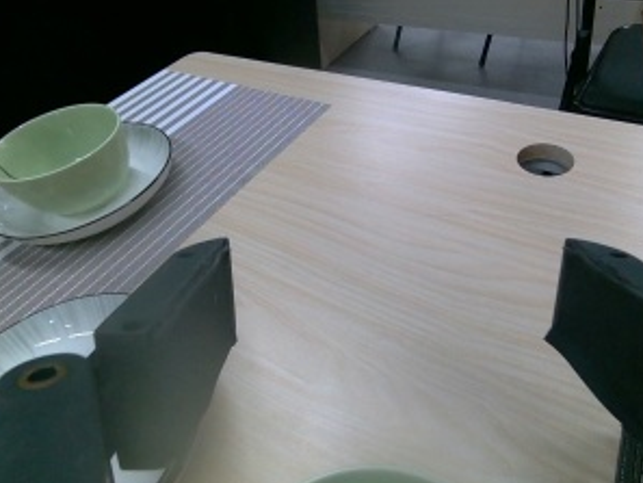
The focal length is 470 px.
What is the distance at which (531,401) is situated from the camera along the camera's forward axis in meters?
0.271

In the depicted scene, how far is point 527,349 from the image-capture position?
0.294 m

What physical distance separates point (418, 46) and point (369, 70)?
279mm

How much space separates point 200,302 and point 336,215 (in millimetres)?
334

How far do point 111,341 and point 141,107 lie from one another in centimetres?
62.1

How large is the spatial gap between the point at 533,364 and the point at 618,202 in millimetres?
173

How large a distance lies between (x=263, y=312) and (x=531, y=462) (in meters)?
0.200

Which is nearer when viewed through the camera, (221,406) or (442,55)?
(221,406)

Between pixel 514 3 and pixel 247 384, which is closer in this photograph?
pixel 247 384

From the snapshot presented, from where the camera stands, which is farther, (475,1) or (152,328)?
(475,1)

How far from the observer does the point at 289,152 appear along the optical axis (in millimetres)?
493

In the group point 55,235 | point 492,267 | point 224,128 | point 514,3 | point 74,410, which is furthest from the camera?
point 514,3

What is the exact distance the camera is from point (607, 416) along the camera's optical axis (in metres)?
0.256

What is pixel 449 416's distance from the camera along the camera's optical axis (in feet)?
0.901

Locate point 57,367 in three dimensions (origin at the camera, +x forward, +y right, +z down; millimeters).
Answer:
(65, -35, 17)

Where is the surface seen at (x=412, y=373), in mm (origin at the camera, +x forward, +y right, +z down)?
(298, 58, 84)

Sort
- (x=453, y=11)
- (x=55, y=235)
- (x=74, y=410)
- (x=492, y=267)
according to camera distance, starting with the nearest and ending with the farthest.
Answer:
(x=74, y=410) < (x=492, y=267) < (x=55, y=235) < (x=453, y=11)

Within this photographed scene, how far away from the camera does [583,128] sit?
0.438 metres

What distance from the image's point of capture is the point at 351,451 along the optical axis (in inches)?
10.69

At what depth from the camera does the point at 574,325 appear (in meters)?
0.089

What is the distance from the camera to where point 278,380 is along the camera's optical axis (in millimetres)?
313

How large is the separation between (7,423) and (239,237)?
36.4cm

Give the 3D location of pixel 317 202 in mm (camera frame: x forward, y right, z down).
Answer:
(430, -3, -36)
